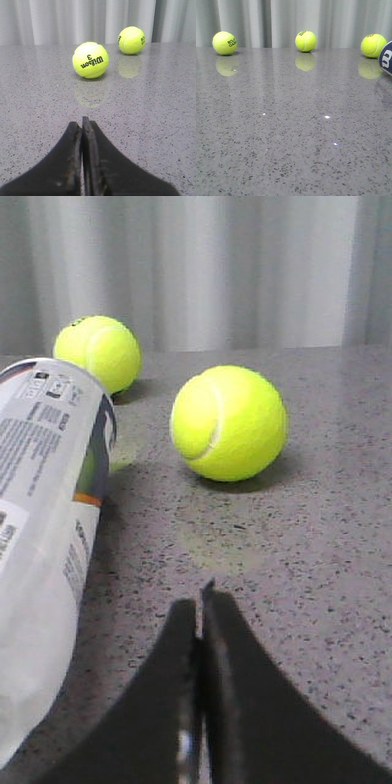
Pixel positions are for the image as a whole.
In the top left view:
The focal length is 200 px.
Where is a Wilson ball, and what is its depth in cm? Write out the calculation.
Location: (91, 60)
Endpoints: (72, 60), (108, 60)
Apparent span = 108 − 72 = 36 px
Physical span ≈ 6.7 cm
Depth = focal length × physical span / apparent span = 200 × 6.7 / 36 = 37.2 cm
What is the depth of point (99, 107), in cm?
29.3
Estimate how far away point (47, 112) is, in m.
0.287
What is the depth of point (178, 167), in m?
0.191
